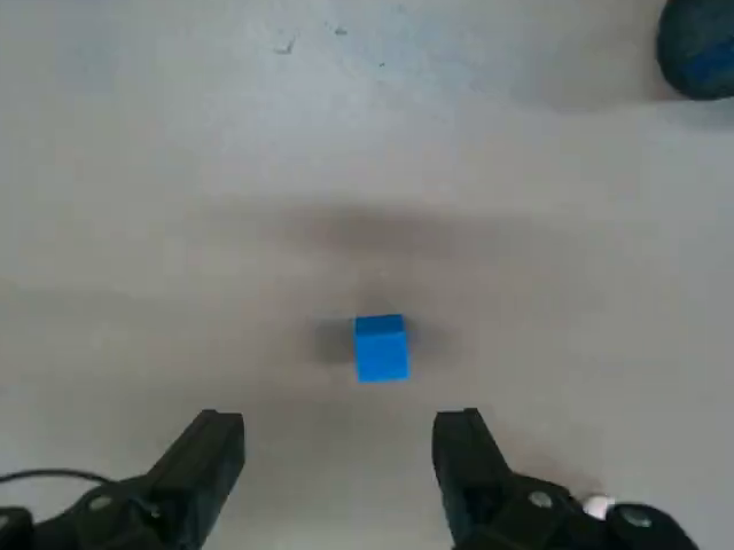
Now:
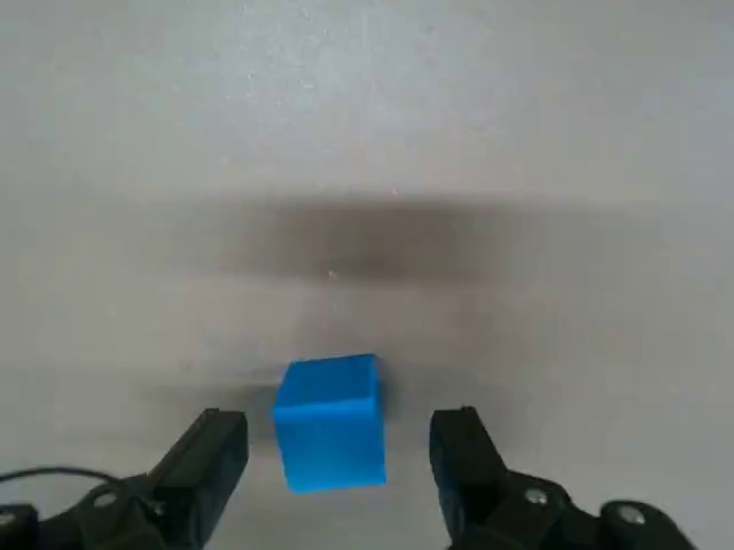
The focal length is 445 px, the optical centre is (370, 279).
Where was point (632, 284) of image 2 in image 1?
[541, 283]
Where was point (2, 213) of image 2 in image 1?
[207, 231]
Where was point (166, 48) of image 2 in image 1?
[308, 152]
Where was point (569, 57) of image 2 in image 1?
[510, 168]
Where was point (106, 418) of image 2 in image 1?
[246, 347]
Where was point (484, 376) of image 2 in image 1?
[461, 330]
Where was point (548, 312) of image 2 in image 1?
[497, 296]
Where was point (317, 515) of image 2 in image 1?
[362, 409]
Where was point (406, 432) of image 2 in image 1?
[416, 360]
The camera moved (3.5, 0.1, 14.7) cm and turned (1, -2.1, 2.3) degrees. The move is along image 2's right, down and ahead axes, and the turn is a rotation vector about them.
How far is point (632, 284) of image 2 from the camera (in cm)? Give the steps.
In image 1: (541, 283)
Lens distortion: small
Corrected for the turn = (541, 283) rotated by (-1, 2.1, -2.3) degrees = (560, 284)
Shift in x = 560 - 632 = -72 px
Pixels from centre = 560 - 370 = 190 px
Depth = (focal length * move right - pixels from centre * move ahead) / shift = (445 * 3.5 - 190 * 14.7) / (-72) = (1557.5 - 2793) / (-72) = -1235.5 / (-72) = 17.2 cm
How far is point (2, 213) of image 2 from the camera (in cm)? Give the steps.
In image 1: (207, 231)
Lens distortion: small
Corrected for the turn = (207, 231) rotated by (-1, 2.1, -2.3) degrees = (224, 246)
Shift in x = 224 - 2 = 222 px
Pixels from centre = 224 - 370 = -146 px
Depth = (focal length * move right - pixels from centre * move ahead) / shift = (445 * 3.5 - (-146) * 14.7) / 222 = (1557.5 - (-2146.2)) / 222 = 3703.7 / 222 = 16.7 cm
